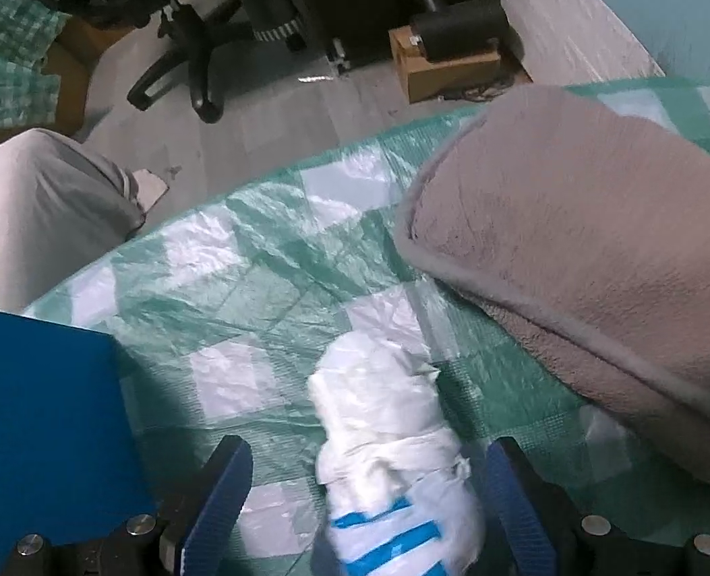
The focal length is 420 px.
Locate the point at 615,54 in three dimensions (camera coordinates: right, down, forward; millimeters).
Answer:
(444, -424, 531)

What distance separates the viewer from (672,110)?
14.0 cm

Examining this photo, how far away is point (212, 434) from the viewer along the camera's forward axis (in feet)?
0.494

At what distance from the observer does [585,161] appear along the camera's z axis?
11.4cm

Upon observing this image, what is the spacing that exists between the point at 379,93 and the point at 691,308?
3.437ft

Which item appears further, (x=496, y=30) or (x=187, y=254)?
(x=496, y=30)

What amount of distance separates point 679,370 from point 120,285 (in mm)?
223

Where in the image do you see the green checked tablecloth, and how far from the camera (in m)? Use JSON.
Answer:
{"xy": [248, 298], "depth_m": 0.160}

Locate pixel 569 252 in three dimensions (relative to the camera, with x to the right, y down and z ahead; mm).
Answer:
(62, -11, 108)

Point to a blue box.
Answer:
(5, 419)

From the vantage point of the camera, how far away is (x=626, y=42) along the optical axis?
486 millimetres

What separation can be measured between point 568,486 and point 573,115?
0.132m

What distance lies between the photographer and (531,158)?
0.122m

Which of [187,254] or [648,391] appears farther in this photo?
[187,254]

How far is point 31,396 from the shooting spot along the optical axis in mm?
114

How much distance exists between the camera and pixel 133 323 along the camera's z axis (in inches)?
6.69

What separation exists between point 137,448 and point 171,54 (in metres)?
1.322

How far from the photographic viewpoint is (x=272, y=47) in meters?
1.122

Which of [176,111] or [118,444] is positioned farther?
[176,111]

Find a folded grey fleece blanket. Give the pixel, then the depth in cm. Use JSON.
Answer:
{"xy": [639, 298], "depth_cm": 9.7}
